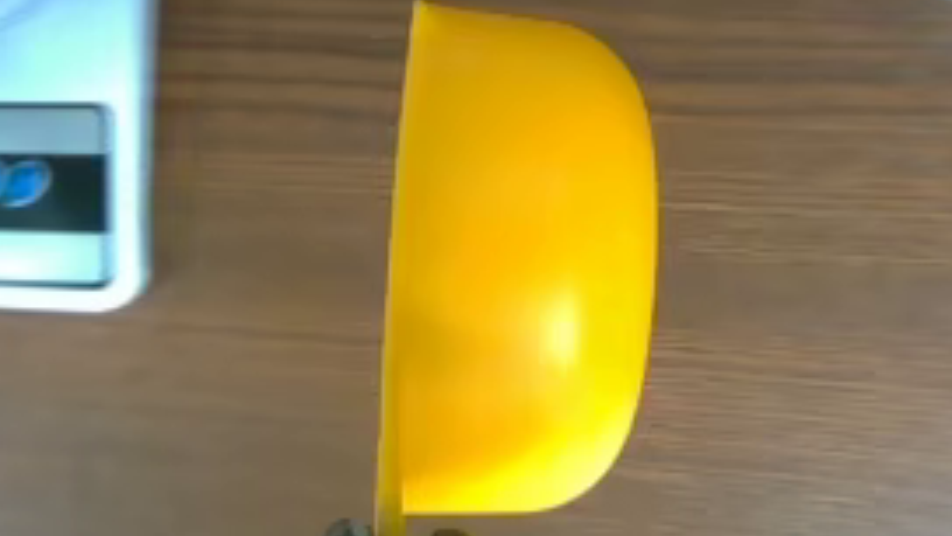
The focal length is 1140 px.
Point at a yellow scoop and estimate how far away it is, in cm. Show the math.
Position in the image: (523, 239)
Edges: (505, 513), (538, 24)
Apparent span = sqrt((538 - 505)^2 + (513 - 24)^2) = 490 px
Actual span ≈ 4.6 cm
Depth = focal length * actual span / apparent span = 1140 * 4.6 / 490 = 10.7 cm
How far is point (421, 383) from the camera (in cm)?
9.9
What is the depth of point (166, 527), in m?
0.350
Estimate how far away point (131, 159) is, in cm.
34.0
